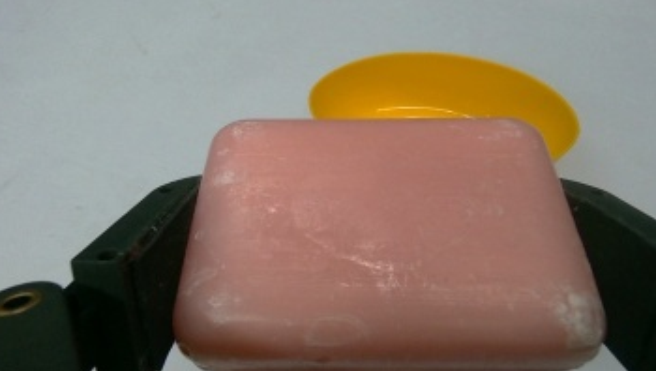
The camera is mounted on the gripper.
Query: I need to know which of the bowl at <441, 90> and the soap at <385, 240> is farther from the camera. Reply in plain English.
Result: Of the bowl at <441, 90> and the soap at <385, 240>, the one sitting further away is the bowl.
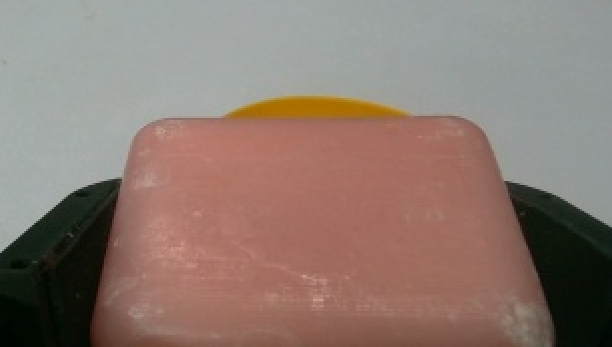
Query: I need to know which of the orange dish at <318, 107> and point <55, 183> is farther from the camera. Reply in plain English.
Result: Of the orange dish at <318, 107> and point <55, 183>, the one sitting further away is point <55, 183>.
